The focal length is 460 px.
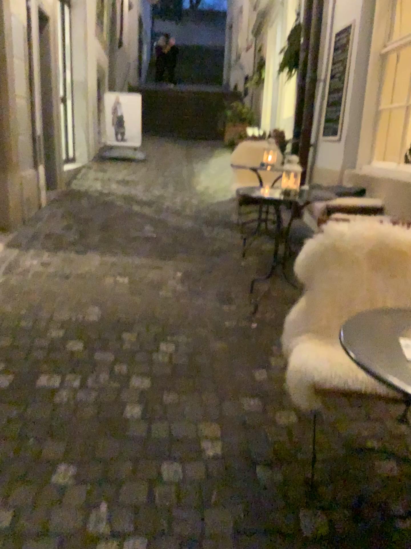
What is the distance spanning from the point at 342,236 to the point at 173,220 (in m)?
3.10

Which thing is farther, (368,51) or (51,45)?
(51,45)

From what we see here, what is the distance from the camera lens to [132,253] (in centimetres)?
370

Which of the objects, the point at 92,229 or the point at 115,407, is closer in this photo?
the point at 115,407

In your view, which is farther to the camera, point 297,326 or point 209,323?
point 209,323

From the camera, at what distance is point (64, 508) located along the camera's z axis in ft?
4.86

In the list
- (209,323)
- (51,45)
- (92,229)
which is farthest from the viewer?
(51,45)

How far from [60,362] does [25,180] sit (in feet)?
7.91

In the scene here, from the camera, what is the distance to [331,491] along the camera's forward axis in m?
1.60

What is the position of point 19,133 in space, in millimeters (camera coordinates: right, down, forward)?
(-1597, -1165, 3943)

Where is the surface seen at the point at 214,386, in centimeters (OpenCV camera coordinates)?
(4, 55, 215)

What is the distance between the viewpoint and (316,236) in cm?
177

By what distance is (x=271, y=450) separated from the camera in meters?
1.79

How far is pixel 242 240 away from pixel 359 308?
2.59 m

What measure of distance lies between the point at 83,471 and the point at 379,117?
3681 mm

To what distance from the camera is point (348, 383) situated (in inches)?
55.3

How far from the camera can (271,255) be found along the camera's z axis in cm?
295

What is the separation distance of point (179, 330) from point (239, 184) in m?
2.43

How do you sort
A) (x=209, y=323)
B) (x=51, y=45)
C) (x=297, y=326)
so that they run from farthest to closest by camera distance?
(x=51, y=45), (x=209, y=323), (x=297, y=326)

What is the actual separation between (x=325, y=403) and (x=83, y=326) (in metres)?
1.37

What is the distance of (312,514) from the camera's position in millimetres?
1502

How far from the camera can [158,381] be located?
2.14 meters

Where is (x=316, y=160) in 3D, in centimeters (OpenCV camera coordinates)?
(120, -115, 491)
